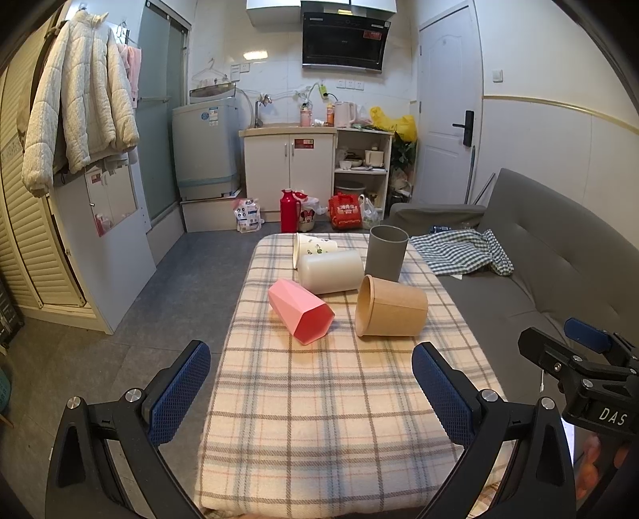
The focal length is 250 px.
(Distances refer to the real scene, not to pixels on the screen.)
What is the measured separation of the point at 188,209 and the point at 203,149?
53.3 cm

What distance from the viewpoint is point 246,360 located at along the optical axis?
12.35 inches

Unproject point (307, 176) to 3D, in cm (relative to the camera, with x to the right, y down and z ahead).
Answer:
(-2.4, -77.2, 186.4)

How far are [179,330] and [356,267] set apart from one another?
37.73 inches

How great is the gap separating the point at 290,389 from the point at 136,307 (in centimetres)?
127.1

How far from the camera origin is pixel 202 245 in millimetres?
1738

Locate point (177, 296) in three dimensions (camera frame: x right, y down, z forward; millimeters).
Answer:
(-738, 134, 1221)

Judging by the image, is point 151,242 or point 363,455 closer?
point 363,455

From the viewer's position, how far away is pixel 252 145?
170.3 cm

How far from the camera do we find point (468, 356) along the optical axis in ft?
1.003

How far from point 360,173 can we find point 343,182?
190mm

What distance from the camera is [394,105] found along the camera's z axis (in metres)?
1.857

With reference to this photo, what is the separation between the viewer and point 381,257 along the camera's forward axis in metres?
0.417

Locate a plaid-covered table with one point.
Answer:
(319, 419)

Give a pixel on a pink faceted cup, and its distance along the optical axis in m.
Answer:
[300,311], 0.313 m

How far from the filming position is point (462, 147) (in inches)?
50.05

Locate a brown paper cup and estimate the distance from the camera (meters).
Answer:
(390, 307), 0.311 meters

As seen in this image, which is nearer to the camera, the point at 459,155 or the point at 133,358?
the point at 133,358

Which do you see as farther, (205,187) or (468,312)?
(205,187)

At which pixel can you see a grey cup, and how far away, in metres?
(386,252), 0.409 metres

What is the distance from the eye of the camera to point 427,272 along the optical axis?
49.8 cm

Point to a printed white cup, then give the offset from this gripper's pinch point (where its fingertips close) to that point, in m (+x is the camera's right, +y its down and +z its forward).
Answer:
[313,247], offset (0.007, -0.084, 0.345)
